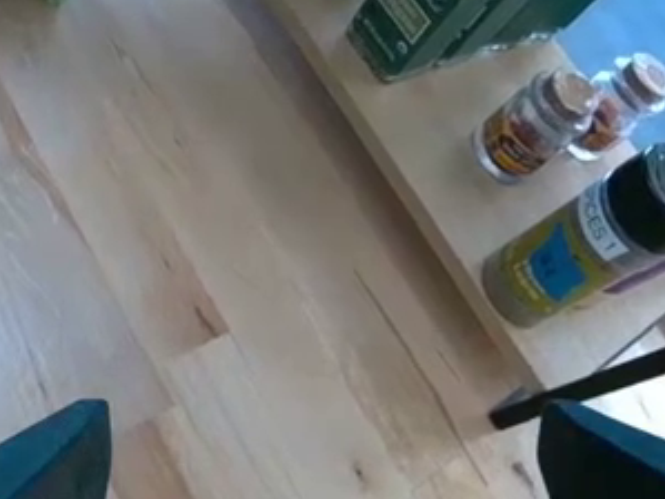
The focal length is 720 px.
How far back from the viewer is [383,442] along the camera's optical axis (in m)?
0.363

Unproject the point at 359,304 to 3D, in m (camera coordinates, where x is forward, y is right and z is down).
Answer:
(0.396, 0.013, 0.030)

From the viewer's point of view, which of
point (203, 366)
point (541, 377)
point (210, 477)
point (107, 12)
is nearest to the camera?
point (210, 477)

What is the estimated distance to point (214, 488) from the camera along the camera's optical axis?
310mm

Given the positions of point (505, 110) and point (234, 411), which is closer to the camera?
point (234, 411)

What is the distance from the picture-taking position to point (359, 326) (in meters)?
0.389

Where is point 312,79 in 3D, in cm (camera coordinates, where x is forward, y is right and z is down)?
(45.7, -1.4, -10.5)

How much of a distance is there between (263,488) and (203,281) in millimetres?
105

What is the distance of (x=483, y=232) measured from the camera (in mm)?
401

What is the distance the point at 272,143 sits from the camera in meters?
0.419

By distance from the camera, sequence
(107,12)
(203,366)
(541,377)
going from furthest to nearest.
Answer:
(107,12)
(541,377)
(203,366)

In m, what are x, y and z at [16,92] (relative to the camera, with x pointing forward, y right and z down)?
(0.355, -0.160, -0.079)

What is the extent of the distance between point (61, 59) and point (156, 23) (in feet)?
0.219

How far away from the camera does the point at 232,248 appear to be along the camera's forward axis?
373mm

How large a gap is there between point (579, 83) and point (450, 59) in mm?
79

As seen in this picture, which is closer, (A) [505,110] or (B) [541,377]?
(B) [541,377]

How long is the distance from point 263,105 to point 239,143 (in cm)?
3.5

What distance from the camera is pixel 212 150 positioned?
1.298ft

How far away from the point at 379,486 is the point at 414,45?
0.745 ft

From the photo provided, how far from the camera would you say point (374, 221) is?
1.407ft

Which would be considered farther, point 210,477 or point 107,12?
point 107,12

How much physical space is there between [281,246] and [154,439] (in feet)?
0.420

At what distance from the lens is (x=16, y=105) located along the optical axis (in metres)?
0.351
